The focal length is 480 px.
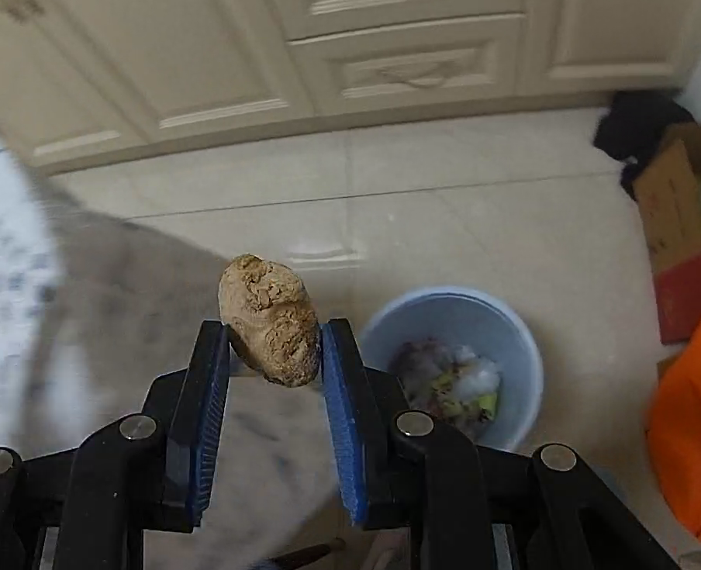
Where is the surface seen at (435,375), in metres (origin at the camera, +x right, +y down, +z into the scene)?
(0.138, 0.146, 0.754)

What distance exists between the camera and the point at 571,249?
2.734 ft

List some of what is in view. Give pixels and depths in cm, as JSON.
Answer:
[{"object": "blue trash bin", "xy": [467, 323], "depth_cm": 67.7}]

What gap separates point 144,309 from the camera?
26.4 cm

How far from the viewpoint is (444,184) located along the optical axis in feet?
3.00

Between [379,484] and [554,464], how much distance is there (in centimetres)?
3.0

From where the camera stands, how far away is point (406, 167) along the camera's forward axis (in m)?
0.94

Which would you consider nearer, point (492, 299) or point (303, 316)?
point (303, 316)

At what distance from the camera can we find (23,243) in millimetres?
185

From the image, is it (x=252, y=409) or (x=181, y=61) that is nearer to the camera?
(x=252, y=409)

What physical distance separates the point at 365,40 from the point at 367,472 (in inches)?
29.95

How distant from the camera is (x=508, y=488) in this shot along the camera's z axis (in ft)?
0.25

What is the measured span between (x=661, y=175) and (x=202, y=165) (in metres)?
0.95

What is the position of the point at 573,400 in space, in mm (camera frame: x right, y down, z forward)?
(392, 210, 759)

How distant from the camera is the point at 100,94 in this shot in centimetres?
80.2

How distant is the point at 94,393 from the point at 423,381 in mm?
643

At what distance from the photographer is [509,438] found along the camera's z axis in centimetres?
56.5

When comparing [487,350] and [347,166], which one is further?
[347,166]
